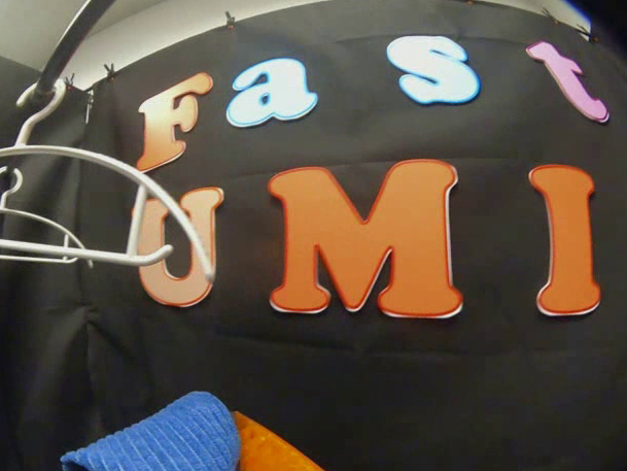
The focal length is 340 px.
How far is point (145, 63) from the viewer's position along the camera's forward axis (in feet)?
3.47

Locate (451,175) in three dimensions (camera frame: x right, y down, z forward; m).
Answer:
(0.275, -0.133, 0.593)

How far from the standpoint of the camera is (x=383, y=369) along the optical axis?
567 mm

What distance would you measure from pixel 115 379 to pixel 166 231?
1.884 ft

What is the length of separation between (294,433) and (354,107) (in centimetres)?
81.1

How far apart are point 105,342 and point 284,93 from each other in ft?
3.29

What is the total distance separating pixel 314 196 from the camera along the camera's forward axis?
684mm

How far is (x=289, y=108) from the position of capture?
0.76 meters

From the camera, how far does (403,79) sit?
0.67m

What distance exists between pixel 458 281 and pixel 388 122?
1.254 feet

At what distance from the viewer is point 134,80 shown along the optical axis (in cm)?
105.4

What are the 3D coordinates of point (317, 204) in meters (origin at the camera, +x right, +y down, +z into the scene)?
(0.011, -0.072, 0.678)

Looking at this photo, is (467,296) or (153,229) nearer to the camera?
(467,296)

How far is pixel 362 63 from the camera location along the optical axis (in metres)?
0.72

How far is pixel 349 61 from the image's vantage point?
730 millimetres

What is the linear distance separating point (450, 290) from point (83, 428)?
1.15 metres

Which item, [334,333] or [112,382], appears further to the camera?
[112,382]

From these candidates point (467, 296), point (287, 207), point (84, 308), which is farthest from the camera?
point (84, 308)

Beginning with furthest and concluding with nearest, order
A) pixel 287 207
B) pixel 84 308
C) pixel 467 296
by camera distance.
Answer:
1. pixel 84 308
2. pixel 287 207
3. pixel 467 296

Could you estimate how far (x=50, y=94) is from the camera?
0.22 metres

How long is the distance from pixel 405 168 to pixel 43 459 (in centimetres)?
131.2

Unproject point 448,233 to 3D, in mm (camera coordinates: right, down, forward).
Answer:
(253, -11, 576)

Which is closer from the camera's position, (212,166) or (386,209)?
(386,209)
